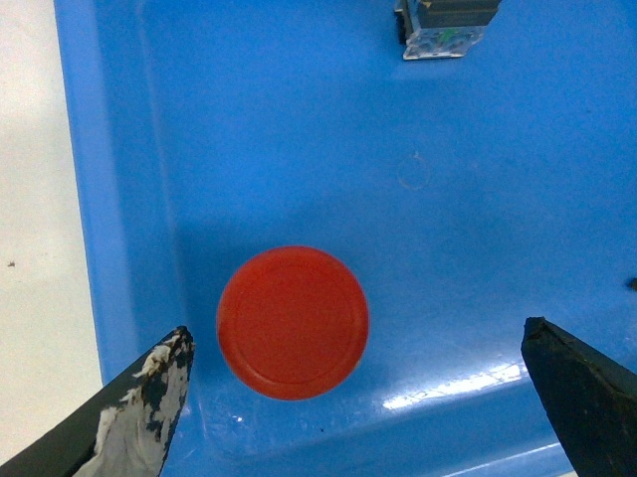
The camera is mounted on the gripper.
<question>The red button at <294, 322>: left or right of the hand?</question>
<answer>Left, I think.</answer>
